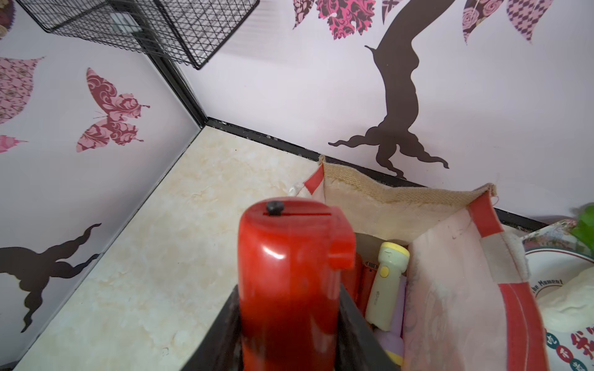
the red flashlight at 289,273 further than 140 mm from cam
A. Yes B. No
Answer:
B.
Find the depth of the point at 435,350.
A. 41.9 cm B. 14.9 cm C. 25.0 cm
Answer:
C.
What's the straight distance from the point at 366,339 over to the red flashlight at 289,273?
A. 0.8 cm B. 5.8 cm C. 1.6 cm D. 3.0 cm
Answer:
D.
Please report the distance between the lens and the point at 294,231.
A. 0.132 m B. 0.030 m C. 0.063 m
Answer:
C.
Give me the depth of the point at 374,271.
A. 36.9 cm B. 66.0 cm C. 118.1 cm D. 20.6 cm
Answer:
A.
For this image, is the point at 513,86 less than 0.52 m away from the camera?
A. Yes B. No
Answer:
A.
